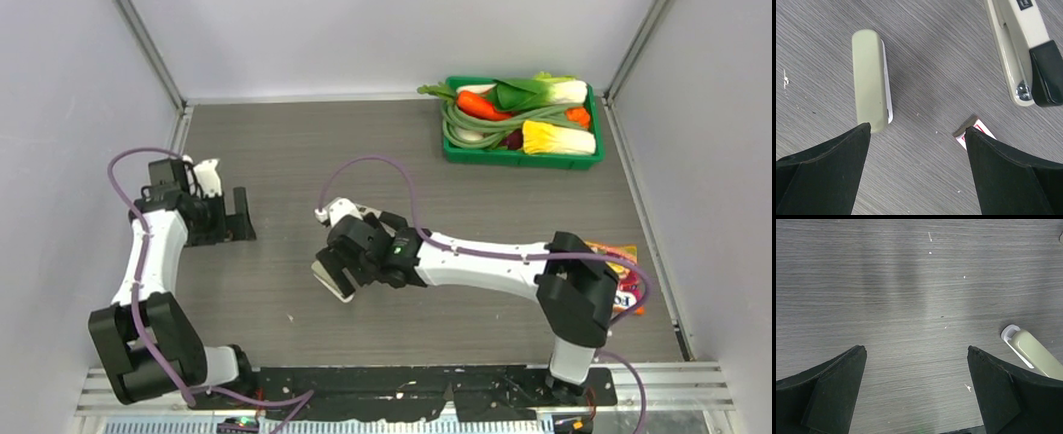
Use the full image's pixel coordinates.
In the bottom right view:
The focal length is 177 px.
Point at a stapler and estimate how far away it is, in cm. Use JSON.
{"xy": [1033, 353], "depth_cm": 24.6}
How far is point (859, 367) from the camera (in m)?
0.133
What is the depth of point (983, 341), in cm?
27.5
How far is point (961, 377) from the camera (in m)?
0.292
